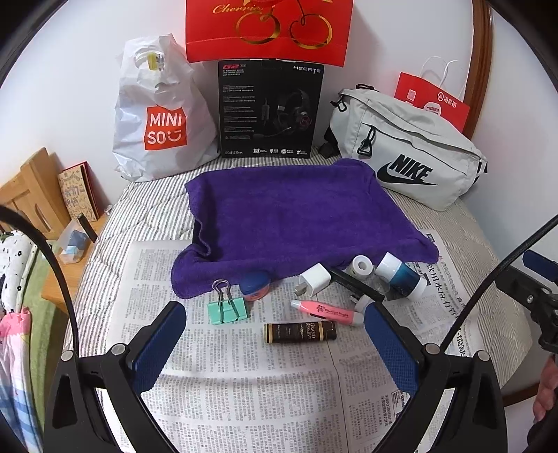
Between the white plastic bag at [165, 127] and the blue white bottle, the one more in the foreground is the blue white bottle.
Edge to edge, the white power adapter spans 3.0cm.
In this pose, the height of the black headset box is 22.6cm.
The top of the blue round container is 3.1cm above the table.
